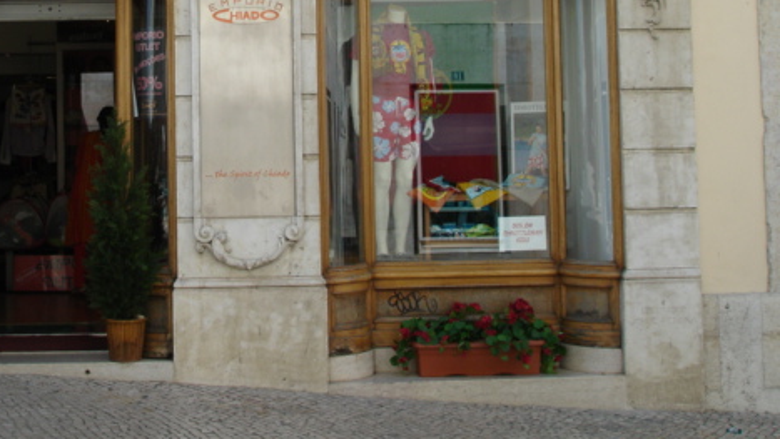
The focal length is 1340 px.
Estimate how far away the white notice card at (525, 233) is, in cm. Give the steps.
Edge pixels: (497, 233), (547, 233)
Actual span ≈ 34.8 cm
Span in pixels = 547 − 497 = 50 px
Distance = focal length × actual span ÷ span in pixels = 1340 × 34.8 ÷ 50 = 932.6 cm
